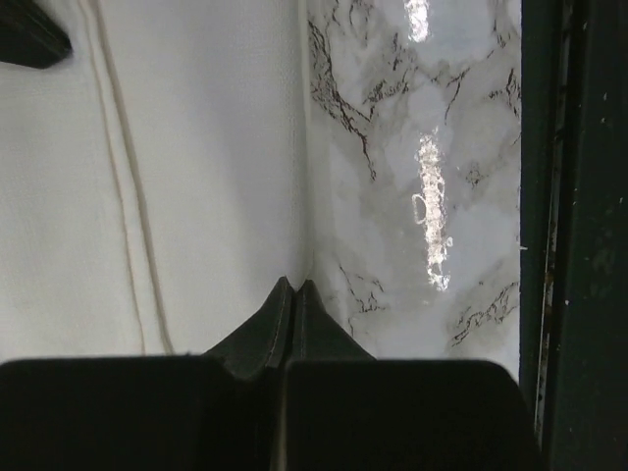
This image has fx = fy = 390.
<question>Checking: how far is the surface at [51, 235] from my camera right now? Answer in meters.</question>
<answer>roughly 0.17 m</answer>
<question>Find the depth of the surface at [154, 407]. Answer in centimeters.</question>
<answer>roughly 3 cm</answer>
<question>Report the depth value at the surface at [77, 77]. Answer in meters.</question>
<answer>roughly 0.15 m</answer>
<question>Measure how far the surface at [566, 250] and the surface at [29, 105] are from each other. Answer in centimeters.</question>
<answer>roughly 24 cm</answer>
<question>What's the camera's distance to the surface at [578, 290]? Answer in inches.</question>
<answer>roughly 7 in</answer>
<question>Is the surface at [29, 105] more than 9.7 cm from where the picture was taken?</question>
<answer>yes</answer>
